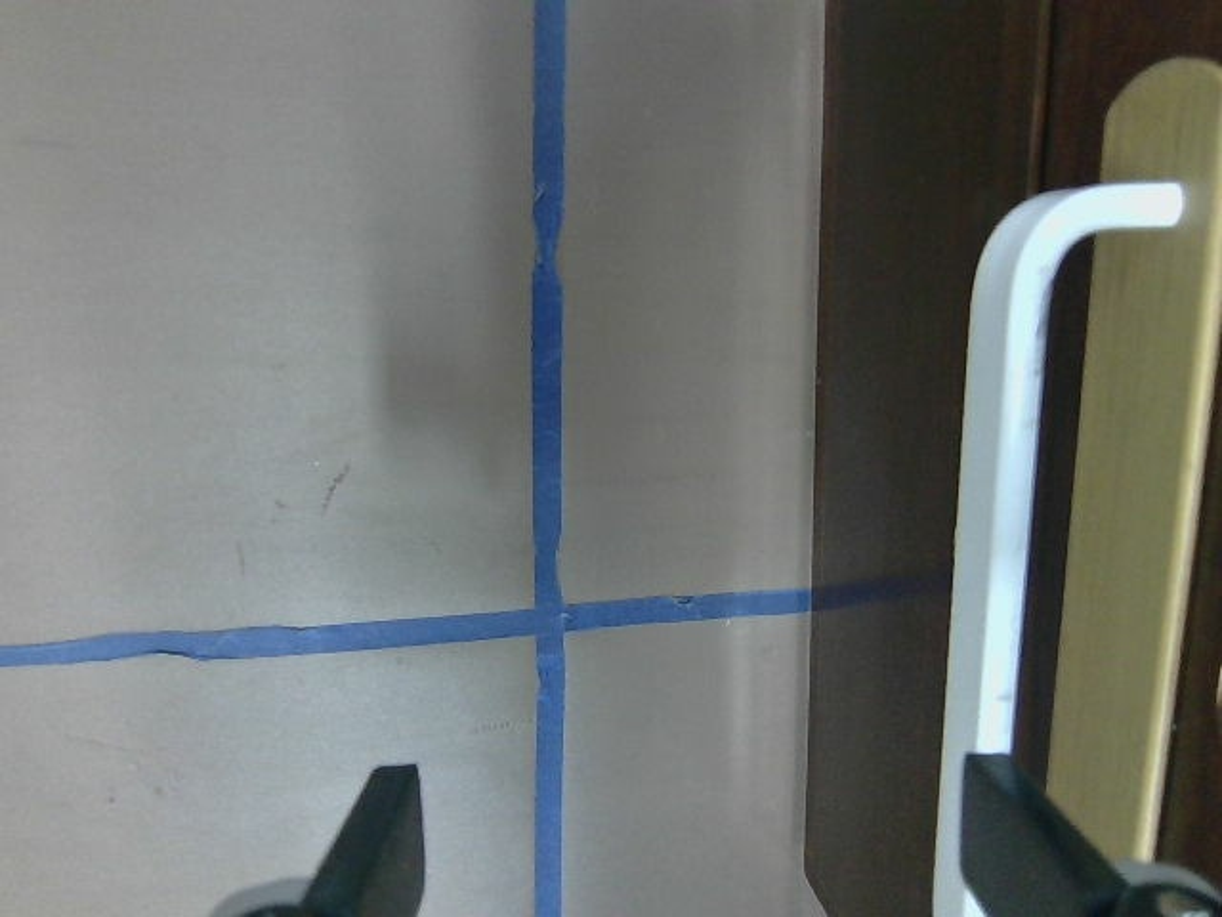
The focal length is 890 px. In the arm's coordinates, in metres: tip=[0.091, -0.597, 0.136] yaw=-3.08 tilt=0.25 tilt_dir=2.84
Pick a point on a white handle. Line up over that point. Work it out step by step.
White handle: at (1028, 243)
Where the gripper would land: (547, 539)
Gap right in the picture ≈ 0.073 m
Gap up in the picture ≈ 0.094 m
Picture right, in the arm's axes = (cos(yaw), sin(yaw)) = (cos(-3.08), sin(-3.08)) = (-0.998, -0.062)
Picture up, in the arm's axes = (-sin(yaw), cos(yaw)) = (0.062, -0.998)
Move = gap right * picture right + gap up * picture up = 0.073 * (-0.998, -0.062) + 0.094 * (0.062, -0.998) = (-0.067, -0.098) m
Target = tip + move = (0.091, -0.597) + (-0.067, -0.098) = (0.024, -0.695) m
Distance to move = sqrt((-0.067)^2 + (-0.098)^2) = 0.119 m
Lined up already (within 0.02 m)? 0.119 >= 0.02, so no
